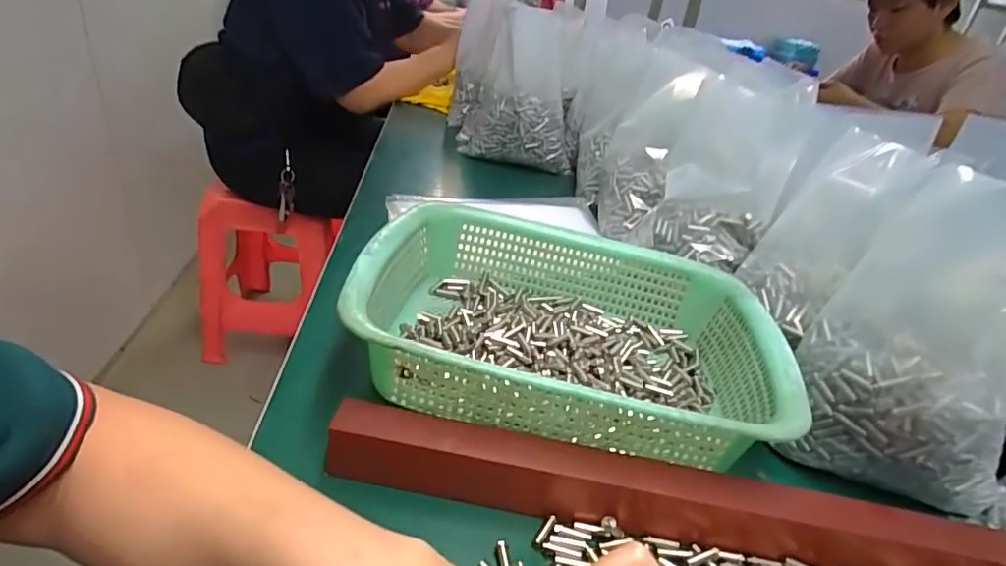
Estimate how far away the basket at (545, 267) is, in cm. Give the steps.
Opposite edges: (340, 290), (808, 396)
Physical span: about 35.6 cm
Span in the image = sqrt((808 - 340)^2 + (396 - 290)^2) = 480 px
Focal length: about 550 px
Distance from the camera = focal length * physical span / span in the image = 550 * 35.6 / 480 = 40.8 cm
